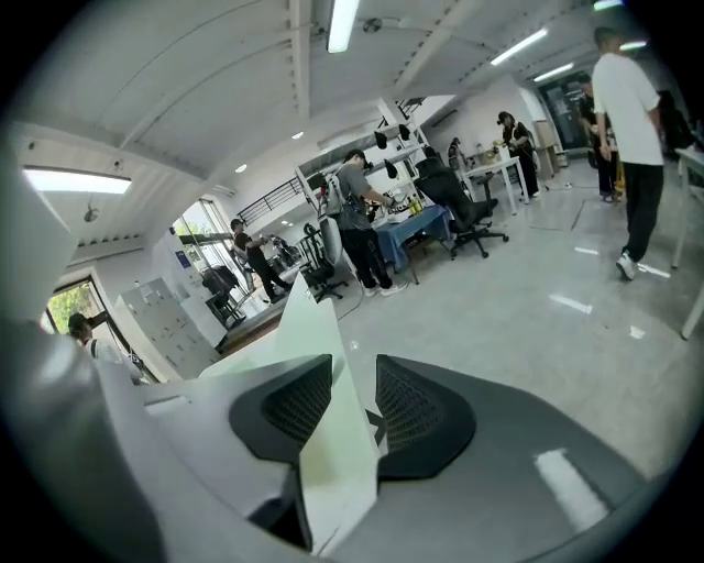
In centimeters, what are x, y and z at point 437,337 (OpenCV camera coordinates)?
(60.1, 42.6, 107.3)

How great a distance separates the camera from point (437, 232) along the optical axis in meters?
1.787

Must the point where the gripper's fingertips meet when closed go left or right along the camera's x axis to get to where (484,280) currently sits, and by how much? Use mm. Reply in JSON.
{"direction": "right", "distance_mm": 1166}

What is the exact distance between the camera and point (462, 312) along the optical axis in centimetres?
111.8

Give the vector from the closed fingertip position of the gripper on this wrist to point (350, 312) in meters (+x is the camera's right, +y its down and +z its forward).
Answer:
(-0.018, 0.370, 1.834)

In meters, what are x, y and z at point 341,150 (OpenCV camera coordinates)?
(-0.156, -1.811, 2.041)

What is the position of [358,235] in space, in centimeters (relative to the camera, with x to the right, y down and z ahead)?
(5.4, -40.1, 159.2)

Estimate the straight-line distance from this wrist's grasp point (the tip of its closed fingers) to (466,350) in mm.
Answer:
1116

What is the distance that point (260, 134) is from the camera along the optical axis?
1938 millimetres

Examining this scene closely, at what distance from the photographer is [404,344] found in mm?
1176

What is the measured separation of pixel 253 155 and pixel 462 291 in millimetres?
3403

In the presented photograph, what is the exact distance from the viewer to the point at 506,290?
1.021 metres

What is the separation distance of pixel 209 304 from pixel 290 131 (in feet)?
12.206

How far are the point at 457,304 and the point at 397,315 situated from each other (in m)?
0.533

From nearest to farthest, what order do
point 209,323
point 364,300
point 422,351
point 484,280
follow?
point 422,351 < point 484,280 < point 364,300 < point 209,323

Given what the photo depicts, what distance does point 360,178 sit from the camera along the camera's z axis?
4.356 feet

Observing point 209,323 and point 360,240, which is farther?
point 209,323

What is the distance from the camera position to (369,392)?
0.956m

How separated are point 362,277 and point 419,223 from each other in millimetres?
858

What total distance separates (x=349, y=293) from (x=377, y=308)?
29.04 inches

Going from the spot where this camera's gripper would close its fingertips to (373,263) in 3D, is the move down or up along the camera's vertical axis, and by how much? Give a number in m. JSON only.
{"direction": "up", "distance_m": 0.196}

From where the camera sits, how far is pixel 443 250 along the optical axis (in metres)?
2.084

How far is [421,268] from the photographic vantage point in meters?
1.980

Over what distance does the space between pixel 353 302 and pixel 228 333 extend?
2.778 m

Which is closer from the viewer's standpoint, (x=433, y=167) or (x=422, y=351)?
(x=422, y=351)

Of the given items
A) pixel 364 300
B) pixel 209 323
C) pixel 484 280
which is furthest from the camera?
pixel 209 323
